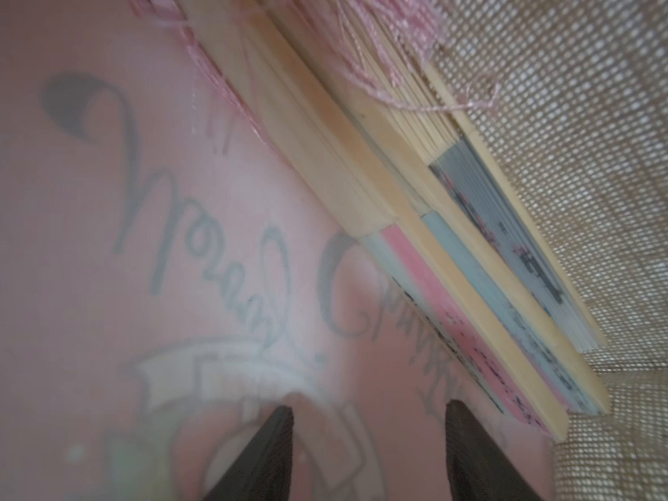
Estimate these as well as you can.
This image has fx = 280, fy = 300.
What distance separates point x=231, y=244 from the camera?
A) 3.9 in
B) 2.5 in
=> A
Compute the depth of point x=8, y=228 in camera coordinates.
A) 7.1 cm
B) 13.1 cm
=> A
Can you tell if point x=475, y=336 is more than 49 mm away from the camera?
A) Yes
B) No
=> A
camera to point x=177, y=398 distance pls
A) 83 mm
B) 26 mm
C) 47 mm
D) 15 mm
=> A
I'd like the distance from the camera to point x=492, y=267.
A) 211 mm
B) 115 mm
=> B
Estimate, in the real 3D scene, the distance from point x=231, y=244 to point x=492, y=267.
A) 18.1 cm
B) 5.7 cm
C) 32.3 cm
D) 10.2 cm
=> D
